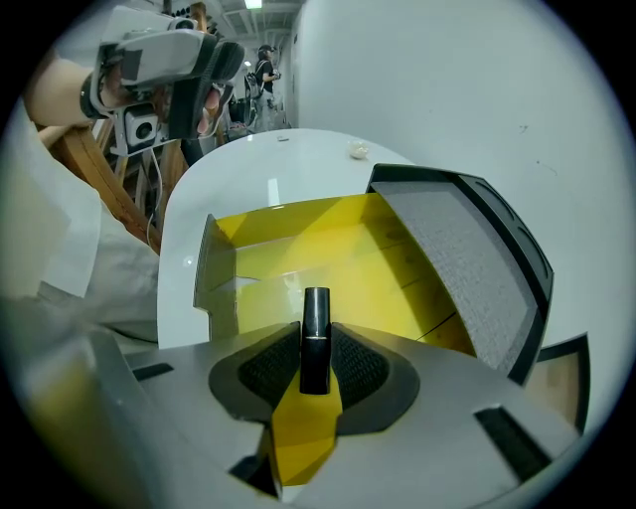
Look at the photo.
Operator: what is distance of the lipstick @ [316, 305] to the camera
Robot: 4.5 inches
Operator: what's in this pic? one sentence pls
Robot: A gripper holds a small black tube in front of an open box with a yellow interior on a white table.
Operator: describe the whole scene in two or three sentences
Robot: A wide-angle gripper camera looks over a white table with an open, yellow-lined box on it, and a black tube is held between the jaws. At upper left, a hand is holding a grey and black device near some wooden framing. A plain white wall runs along the right, and a person in dark clothes stands further back.
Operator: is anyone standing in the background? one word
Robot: Yes
Operator: distance from camera to the open yellow box @ [337, 249]?
Robot: 6.2 inches
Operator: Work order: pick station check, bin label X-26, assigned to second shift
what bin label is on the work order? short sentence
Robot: The bin label is X-26.
